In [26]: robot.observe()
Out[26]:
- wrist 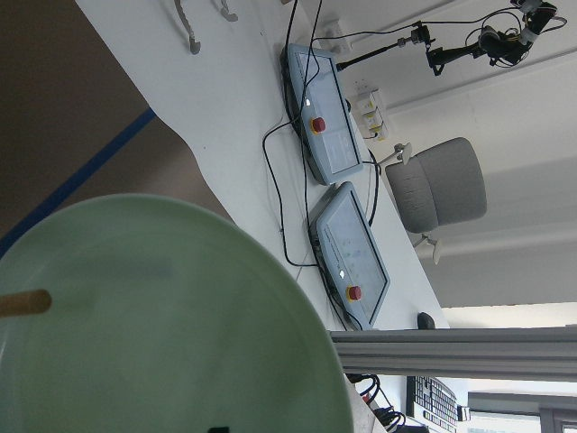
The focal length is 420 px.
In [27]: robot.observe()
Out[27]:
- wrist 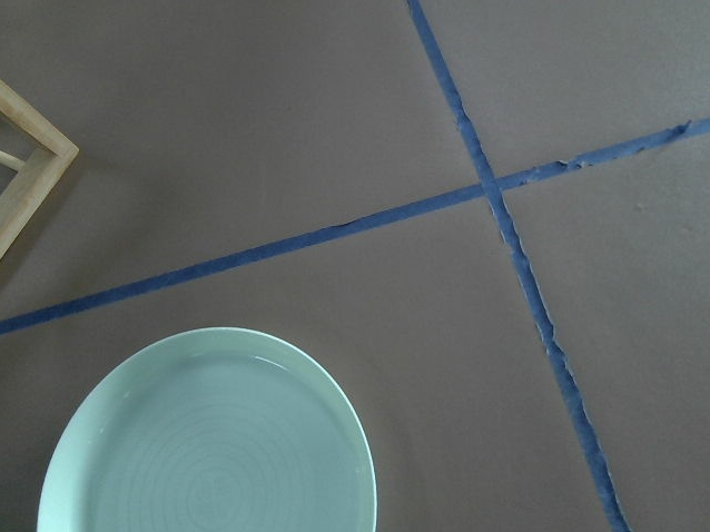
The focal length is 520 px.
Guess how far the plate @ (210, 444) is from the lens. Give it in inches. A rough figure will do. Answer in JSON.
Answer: {"estimate_in": 12}
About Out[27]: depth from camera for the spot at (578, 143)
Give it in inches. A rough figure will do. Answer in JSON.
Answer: {"estimate_in": 13}
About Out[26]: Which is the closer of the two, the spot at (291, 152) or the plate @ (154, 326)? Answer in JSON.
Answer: {"estimate": "plate @ (154, 326)"}
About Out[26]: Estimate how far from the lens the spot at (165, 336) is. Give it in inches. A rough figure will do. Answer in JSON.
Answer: {"estimate_in": 8}
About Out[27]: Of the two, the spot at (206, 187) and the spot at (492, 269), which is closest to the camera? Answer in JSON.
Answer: {"estimate": "spot at (492, 269)"}
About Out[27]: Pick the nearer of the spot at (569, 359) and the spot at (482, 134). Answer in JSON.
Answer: {"estimate": "spot at (569, 359)"}
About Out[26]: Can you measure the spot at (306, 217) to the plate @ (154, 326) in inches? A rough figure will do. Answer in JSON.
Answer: {"estimate_in": 26}
